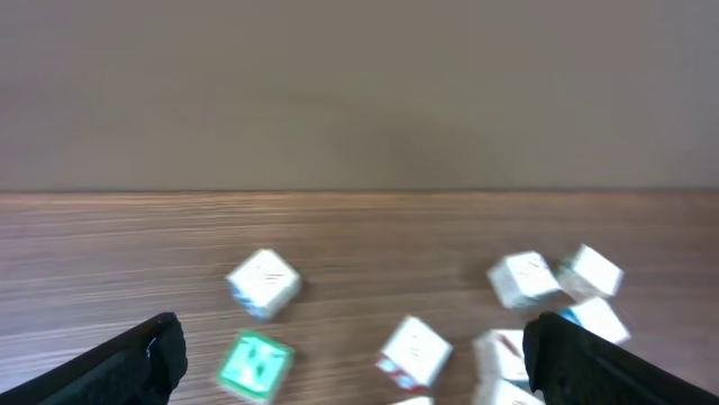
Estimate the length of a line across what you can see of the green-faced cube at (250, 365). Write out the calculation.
Real span ≈ 3.3 cm
Opposite edges: (227, 354), (282, 381)
Apparent span = √((282 − 227)² + (381 − 354)²) = 61 px
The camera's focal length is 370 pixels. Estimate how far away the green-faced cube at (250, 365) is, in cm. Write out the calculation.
Distance from the camera = focal length × real span / apparent span = 370 × 3.3 / 61 = 20.0 cm
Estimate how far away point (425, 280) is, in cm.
28.1
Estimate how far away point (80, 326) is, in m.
0.22
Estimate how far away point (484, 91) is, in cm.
25.0
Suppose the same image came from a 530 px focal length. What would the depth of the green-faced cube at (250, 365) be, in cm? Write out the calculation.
Distance from the camera = focal length × real span / apparent span = 530 × 3.3 / 61 = 28.7 cm
